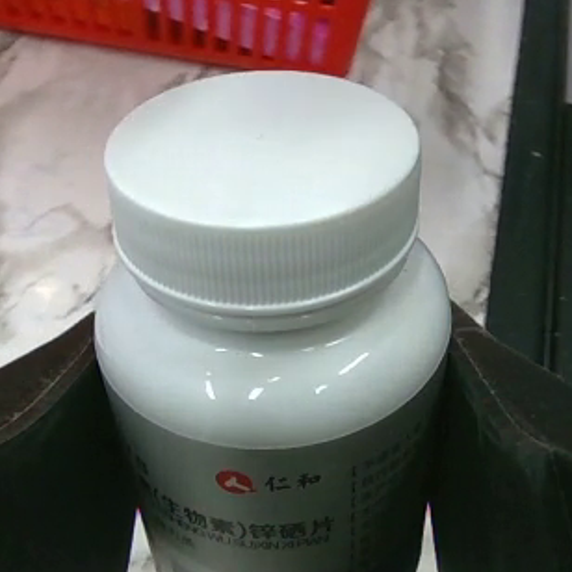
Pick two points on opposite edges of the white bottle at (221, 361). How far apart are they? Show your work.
True size ≈ 4.5 cm
Endpoints: (99, 361), (442, 361)
Size in pixels = 442 − 99 = 343 px
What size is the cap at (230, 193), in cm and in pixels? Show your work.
True size ≈ 3.5 cm
Endpoints: (110, 193), (418, 193)
Size in pixels = 418 − 110 = 308 px
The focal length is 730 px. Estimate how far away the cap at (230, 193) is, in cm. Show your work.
Depth = focal length × true size ÷ size in pixels = 730 × 3.5 ÷ 308 = 8.3 cm
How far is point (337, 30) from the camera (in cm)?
42.0
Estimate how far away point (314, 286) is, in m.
0.08
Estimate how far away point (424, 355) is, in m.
0.09
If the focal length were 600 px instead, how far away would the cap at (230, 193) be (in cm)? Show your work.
Depth = focal length × true size ÷ size in pixels = 600 × 3.5 ÷ 308 = 6.8 cm
